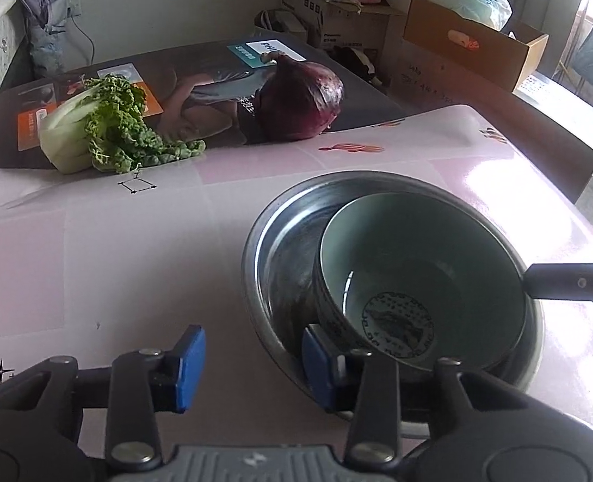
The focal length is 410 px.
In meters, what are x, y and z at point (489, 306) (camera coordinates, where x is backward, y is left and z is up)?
(-0.204, -0.107, -0.035)

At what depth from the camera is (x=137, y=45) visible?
141.3 centimetres

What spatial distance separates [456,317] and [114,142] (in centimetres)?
31.3

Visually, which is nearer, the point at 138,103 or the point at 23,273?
the point at 23,273

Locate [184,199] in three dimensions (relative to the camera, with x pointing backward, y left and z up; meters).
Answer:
(-0.285, 0.081, 0.030)

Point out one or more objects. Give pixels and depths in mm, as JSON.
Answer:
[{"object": "red onion", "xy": [304, 102], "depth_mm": 396}, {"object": "wider steel bowl", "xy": [277, 243], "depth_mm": 210}, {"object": "pink table", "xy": [60, 260], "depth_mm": 233}, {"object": "pale green ceramic bowl", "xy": [419, 271], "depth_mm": 234}, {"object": "green cabbage", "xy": [98, 129], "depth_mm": 323}, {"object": "dark flat box", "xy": [196, 86], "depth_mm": 516}]

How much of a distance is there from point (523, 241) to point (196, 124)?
1.209 feet

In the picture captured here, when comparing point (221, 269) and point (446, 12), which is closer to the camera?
point (221, 269)

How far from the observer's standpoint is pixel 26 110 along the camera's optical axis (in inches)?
17.31

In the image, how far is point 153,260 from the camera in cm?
24.4

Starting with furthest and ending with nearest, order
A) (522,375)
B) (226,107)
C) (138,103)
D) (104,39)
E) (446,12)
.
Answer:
(104,39), (446,12), (226,107), (138,103), (522,375)

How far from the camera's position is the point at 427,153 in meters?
0.375

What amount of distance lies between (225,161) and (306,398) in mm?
218

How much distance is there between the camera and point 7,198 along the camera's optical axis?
28.3 centimetres

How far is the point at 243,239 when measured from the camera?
0.874ft

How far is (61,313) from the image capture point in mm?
208

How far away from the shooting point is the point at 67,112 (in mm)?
329

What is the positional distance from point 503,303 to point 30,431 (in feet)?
0.698
